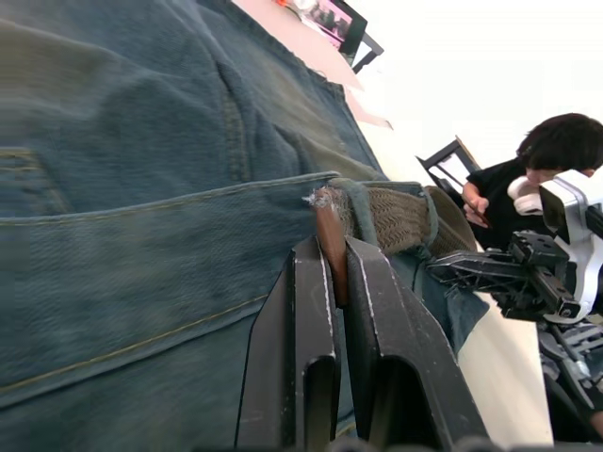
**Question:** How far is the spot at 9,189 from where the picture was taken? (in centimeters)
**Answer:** 11.3 centimeters

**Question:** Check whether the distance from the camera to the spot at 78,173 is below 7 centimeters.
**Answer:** No

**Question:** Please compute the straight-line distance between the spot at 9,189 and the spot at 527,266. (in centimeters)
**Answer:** 29.9 centimeters

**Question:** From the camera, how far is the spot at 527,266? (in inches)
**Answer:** 10.5 inches

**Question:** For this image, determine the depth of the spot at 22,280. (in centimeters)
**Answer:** 10.0 centimeters

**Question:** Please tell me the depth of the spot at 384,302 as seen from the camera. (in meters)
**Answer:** 0.069 meters

